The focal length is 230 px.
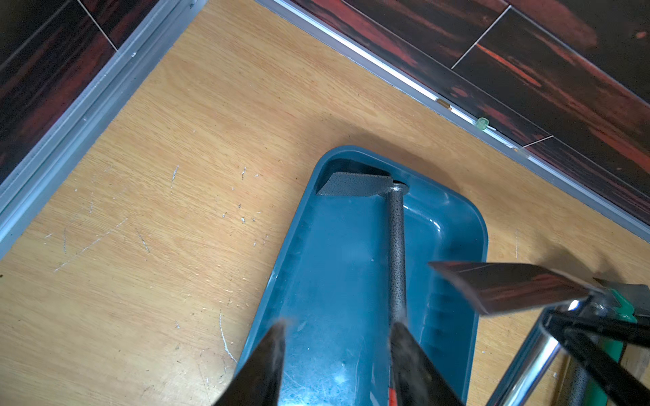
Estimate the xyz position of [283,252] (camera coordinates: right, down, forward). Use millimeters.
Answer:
(-49, 48, 240)

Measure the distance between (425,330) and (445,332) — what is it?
0.028 m

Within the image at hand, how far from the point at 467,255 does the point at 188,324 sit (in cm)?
36.9

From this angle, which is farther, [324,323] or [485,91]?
[485,91]

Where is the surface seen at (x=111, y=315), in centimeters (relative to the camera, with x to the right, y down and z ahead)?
(-25.1, 11.9, 25.9)

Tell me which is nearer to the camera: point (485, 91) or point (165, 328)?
point (165, 328)

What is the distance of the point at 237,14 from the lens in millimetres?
370

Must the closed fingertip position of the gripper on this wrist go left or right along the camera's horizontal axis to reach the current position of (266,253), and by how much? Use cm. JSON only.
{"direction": "left", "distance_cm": 8.7}

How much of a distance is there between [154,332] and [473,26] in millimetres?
544

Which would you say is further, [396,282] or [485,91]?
[485,91]

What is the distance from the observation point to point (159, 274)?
0.277 meters

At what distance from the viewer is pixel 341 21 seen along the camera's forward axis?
0.390m

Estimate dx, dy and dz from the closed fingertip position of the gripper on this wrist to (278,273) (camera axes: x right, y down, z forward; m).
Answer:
(-0.055, 0.018, 0.146)

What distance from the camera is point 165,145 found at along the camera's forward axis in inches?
12.09

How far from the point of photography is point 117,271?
26.8 cm

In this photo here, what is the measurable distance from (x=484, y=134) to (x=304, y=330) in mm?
457

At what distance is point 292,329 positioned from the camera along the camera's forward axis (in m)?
0.292

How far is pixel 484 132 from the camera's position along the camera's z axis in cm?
44.1

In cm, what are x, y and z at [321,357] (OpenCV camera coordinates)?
(-1.3, 18.6, 29.4)

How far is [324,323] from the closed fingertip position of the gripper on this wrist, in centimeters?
23.0

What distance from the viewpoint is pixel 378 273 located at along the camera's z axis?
33.2cm

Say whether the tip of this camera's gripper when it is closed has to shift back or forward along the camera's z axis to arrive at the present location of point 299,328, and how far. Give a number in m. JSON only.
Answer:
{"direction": "forward", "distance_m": 0.199}

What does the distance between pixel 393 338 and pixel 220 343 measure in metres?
0.265

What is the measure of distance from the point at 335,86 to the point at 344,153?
16.2cm

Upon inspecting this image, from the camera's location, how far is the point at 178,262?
28.3 cm
